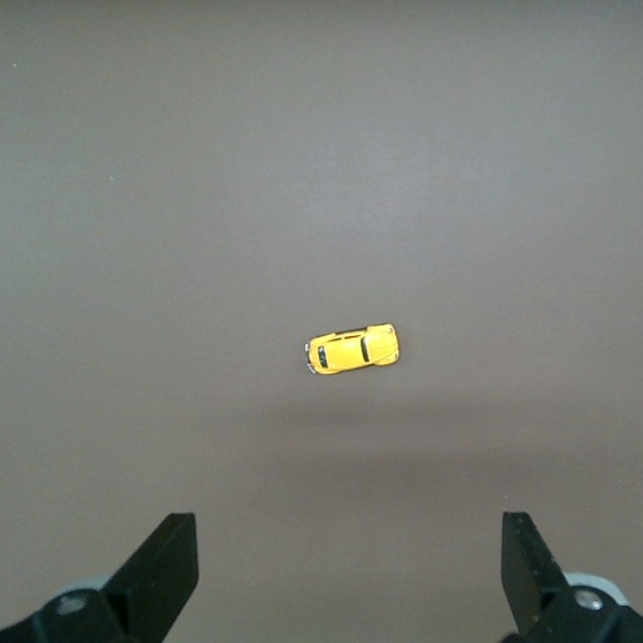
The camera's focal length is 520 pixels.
Query: Q: how far are the fingertips from the yellow beetle car seen at (342, 351)? No need to be exact. Spell it out.
Result: forty-four centimetres
